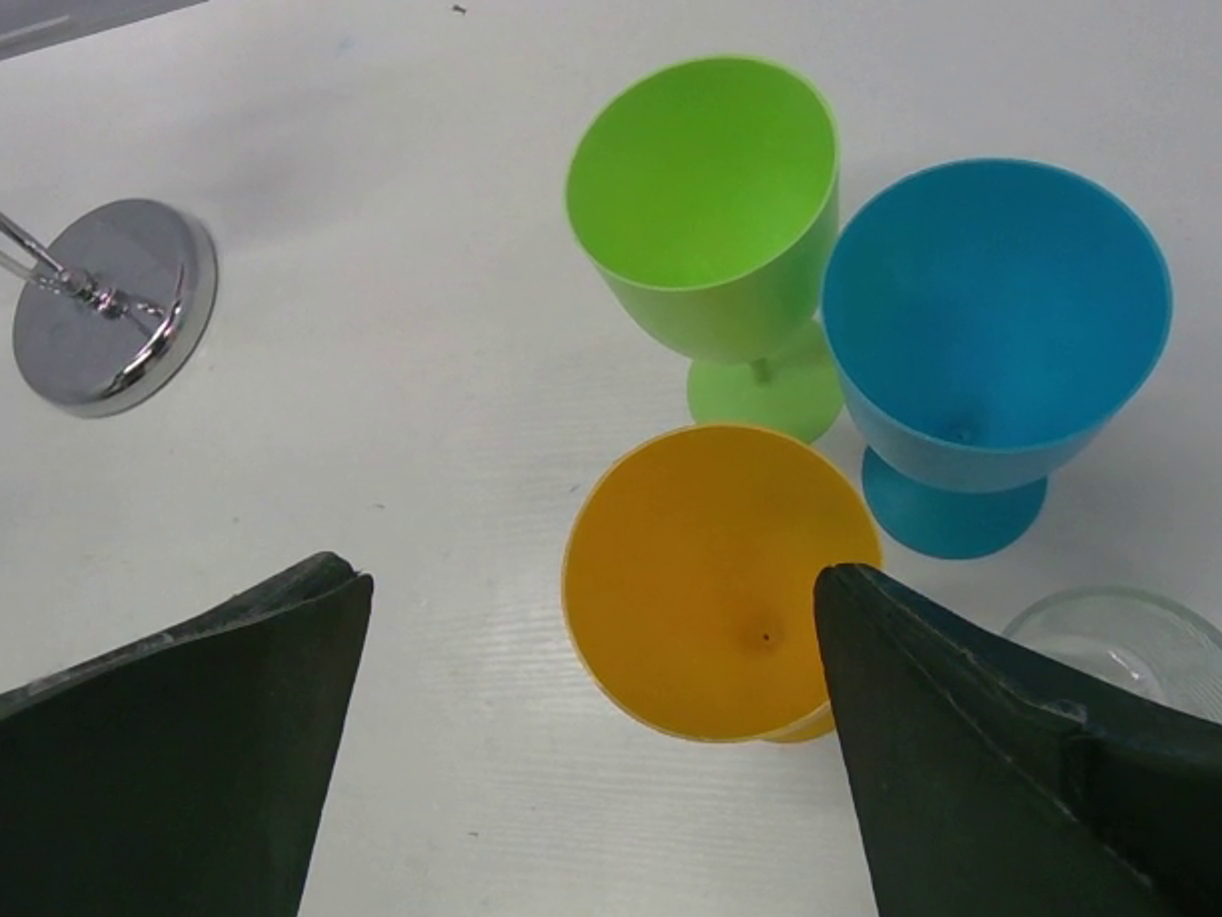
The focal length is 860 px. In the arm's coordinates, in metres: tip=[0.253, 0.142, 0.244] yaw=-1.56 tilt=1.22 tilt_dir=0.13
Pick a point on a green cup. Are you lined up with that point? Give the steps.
Green cup: at (705, 158)
Spot straight below the gripper: (750, 676)
Offset right in the image ≈ 0.005 m (measured in the arm's xy plane; from this camera angle, the point appears left of the landing spot)
Offset up in the image ≈ 0.167 m
Image right, in the arm's axes = (cos(yaw), sin(yaw)) = (cos(-1.56), sin(-1.56)) = (0.011, -1.000)
Image up, in the arm's axes = (-sin(yaw), cos(yaw)) = (1.000, 0.011)
Move = offset right × image right + offset up × image up = 0.005 × (0.011, -1.000) + 0.167 × (1.000, 0.011) = (0.167, -0.003) m
New position = tip + move = (0.253, 0.142) + (0.167, -0.003) = (0.420, 0.139) m
Distance to move = √(0.167² + (-0.003)²) = 0.167 m
Lined up (within 0.02 m)? 0.167 ≥ 0.02, so no
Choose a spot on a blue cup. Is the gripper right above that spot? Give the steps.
Blue cup: at (999, 290)
Spot straight below the gripper: (750, 676)
Offset right in the image ≈ 0.093 m
Offset up in the image ≈ 0.113 m
Image right, in the arm's axes = (cos(yaw), sin(yaw)) = (cos(-1.56), sin(-1.56)) = (0.011, -1.000)
Image up, in the arm's axes = (-sin(yaw), cos(yaw)) = (1.000, 0.011)
Move = offset right × image right + offset up × image up = 0.093 × (0.011, -1.000) + 0.113 × (1.000, 0.011) = (0.114, -0.092) m
New position = tip + move = (0.253, 0.142) + (0.114, -0.092) = (0.367, 0.050) m
Distance to move = √(0.114² + (-0.092)²) = 0.146 m
Lined up (within 0.02 m)? 0.146 ≥ 0.02, so no
